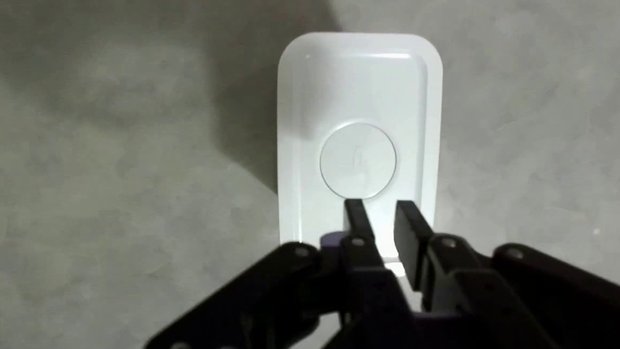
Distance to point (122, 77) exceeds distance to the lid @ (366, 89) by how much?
14.3 cm
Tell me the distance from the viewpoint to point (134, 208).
41.5 cm
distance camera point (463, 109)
42.3 cm
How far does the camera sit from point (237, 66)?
39.8 cm
